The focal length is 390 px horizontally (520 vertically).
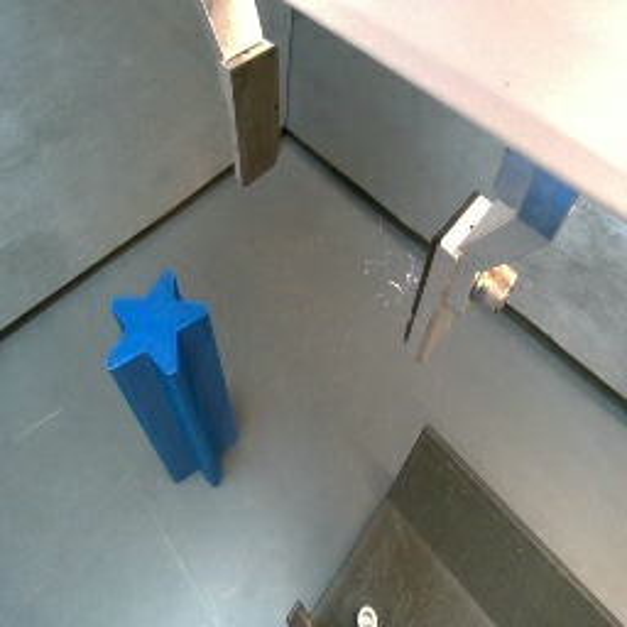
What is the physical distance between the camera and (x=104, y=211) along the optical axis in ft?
1.003

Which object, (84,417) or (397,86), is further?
(397,86)

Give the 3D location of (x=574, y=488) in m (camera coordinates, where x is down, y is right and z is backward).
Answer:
(0.079, 0.163, -0.231)

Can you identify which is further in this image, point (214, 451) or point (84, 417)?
point (84, 417)

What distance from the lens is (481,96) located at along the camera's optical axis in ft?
0.223

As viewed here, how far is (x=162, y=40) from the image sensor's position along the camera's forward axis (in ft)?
1.046

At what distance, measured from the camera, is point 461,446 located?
243 mm

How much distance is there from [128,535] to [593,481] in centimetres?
27.9

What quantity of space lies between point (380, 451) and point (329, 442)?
33mm

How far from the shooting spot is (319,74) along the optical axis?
0.359 meters

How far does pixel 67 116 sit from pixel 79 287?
0.098 metres

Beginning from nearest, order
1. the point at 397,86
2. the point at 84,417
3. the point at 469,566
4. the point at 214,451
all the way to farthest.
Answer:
the point at 469,566, the point at 214,451, the point at 84,417, the point at 397,86

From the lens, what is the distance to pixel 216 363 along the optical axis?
20.1 cm

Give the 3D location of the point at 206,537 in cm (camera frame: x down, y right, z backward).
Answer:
(9.5, -5.6, -21.7)

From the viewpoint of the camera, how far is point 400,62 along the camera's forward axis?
77 mm

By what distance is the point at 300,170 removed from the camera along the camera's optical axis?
0.373 m

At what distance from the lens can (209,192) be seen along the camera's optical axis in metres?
0.356

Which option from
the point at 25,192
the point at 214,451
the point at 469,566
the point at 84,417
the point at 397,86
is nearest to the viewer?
the point at 469,566

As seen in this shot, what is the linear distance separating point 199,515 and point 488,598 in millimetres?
159

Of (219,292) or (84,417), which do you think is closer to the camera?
(84,417)

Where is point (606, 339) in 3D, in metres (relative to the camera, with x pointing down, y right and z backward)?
(0.011, 0.200, -0.253)

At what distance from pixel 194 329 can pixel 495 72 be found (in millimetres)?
149

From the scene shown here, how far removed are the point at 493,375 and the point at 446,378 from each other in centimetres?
3.3
